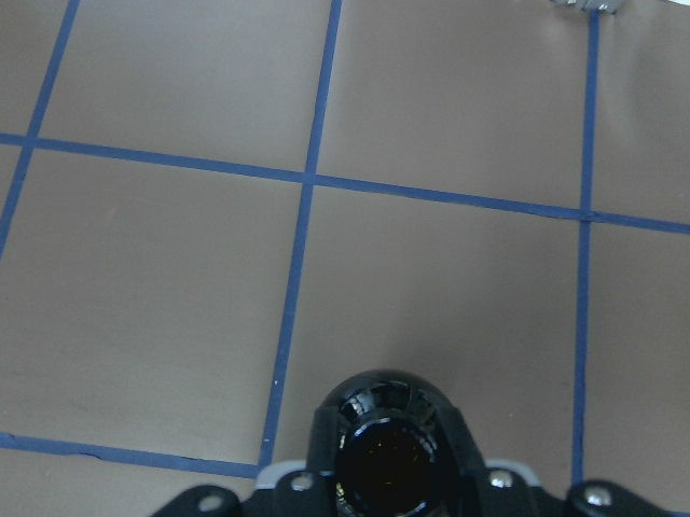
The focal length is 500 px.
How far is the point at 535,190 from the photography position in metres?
0.441

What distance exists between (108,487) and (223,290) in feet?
0.549

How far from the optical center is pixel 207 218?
420 millimetres

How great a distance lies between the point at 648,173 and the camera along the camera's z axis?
1.481 ft

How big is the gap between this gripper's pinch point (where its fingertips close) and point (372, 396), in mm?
14

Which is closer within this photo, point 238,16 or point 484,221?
point 484,221

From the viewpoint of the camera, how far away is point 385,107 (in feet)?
1.484

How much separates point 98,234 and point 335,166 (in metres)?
0.206

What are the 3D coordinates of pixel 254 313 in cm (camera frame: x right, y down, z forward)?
(-7.7, 4.6, 40.4)

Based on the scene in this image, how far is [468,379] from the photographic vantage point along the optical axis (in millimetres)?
401

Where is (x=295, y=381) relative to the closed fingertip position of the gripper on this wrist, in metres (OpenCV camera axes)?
(-0.054, 0.040, 0.233)

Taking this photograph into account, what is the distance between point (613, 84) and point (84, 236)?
49.4 centimetres

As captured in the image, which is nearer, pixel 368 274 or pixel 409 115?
pixel 368 274

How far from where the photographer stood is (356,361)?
40.0cm

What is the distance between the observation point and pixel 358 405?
6.45 inches

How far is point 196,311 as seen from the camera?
15.80 inches

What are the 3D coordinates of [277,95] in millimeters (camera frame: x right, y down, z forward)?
(-65, -146, 449)

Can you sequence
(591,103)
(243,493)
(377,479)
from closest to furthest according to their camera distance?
(377,479) < (243,493) < (591,103)

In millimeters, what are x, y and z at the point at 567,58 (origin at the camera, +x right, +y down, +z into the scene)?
(207, -190, 474)

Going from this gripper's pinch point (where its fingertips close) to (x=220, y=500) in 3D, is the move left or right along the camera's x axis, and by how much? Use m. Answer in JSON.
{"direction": "left", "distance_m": 0.039}

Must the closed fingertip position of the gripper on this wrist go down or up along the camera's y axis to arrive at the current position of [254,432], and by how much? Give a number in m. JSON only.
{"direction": "down", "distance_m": 0.076}

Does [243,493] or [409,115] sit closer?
[243,493]

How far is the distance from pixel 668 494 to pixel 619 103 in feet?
1.114

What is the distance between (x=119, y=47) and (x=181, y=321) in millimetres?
259

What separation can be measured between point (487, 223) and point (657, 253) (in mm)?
151

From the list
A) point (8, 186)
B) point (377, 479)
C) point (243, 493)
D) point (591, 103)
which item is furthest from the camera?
point (591, 103)

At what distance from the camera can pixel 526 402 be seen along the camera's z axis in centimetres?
39.9
